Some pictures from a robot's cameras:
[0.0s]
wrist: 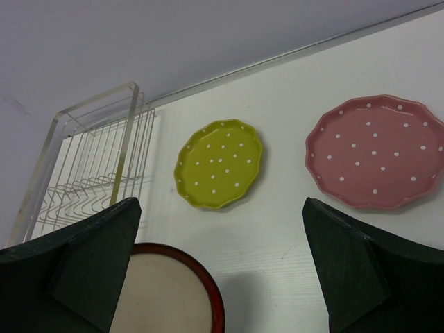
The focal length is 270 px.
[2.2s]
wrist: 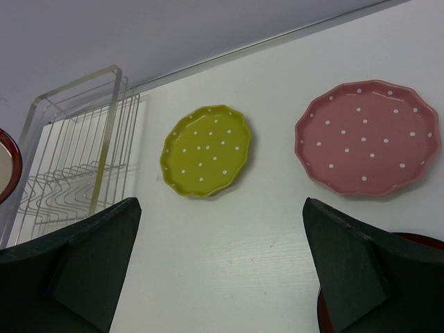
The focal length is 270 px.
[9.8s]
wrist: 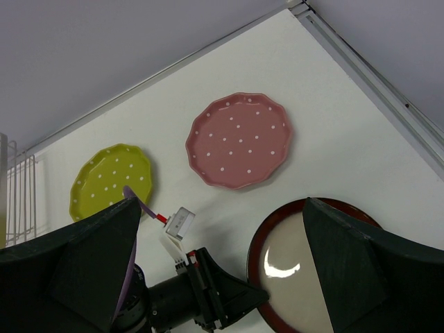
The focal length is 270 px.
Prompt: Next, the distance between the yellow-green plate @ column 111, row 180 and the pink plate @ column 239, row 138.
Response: 27.6 cm

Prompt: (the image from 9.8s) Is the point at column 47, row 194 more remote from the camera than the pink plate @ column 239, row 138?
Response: yes

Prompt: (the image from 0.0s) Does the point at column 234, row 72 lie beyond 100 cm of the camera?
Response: no

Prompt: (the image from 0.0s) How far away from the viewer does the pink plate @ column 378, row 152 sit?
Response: 41.6 cm

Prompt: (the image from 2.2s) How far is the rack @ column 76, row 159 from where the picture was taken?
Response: 71.7 cm

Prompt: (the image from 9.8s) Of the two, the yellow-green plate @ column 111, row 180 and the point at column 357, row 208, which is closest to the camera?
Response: the point at column 357, row 208

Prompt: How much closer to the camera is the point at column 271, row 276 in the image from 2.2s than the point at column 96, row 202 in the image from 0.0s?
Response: 28.3 cm

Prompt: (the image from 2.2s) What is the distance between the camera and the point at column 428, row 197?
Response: 35.5 cm

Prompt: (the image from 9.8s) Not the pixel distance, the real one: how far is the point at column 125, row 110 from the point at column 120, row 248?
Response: 57.4 cm

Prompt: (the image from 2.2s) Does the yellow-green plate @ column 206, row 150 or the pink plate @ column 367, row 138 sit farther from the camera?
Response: the yellow-green plate

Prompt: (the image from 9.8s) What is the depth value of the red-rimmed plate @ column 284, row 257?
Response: 40.5 cm

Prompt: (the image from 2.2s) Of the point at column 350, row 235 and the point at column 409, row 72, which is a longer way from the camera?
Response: the point at column 409, row 72

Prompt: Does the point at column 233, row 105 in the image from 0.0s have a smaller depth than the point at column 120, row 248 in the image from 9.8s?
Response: no

